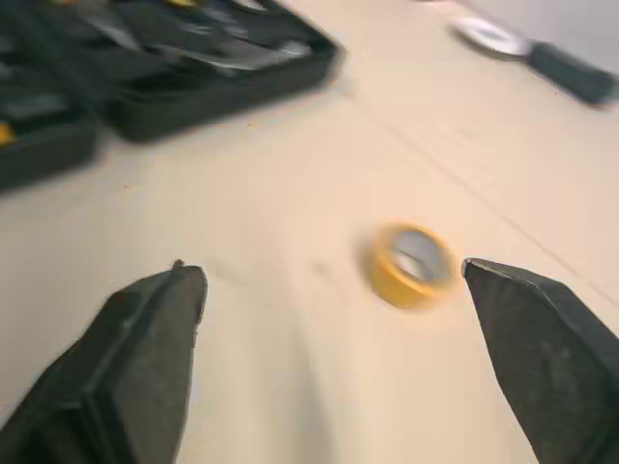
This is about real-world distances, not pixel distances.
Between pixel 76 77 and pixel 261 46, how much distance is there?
0.440 feet

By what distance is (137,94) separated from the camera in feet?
0.690

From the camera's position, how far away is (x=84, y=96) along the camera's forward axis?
201 mm

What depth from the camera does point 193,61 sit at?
0.249m

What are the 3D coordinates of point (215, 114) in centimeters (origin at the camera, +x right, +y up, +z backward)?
(-6.2, 7.8, -25.1)

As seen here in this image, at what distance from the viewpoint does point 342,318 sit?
185mm

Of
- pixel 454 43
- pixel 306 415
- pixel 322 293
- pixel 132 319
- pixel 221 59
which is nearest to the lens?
pixel 132 319

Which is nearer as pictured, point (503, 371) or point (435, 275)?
point (503, 371)

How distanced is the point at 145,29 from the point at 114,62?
4.6 centimetres

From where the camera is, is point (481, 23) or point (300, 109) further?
point (481, 23)

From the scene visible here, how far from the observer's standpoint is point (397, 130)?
310 millimetres

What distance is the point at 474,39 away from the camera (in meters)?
0.483

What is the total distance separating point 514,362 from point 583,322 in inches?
0.75

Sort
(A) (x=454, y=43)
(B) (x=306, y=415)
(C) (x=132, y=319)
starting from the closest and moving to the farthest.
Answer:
(C) (x=132, y=319)
(B) (x=306, y=415)
(A) (x=454, y=43)

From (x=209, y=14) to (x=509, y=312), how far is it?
30.3 cm

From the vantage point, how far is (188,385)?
0.080m

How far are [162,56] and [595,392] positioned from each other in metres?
0.273

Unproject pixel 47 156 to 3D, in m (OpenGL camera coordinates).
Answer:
(-0.126, 0.037, -0.183)

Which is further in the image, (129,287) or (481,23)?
(481,23)

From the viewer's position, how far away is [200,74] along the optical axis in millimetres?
249

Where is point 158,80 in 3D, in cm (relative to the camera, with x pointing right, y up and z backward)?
(-9.3, 9.4, -23.4)

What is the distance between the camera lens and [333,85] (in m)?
0.330

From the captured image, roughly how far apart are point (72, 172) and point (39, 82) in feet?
0.185
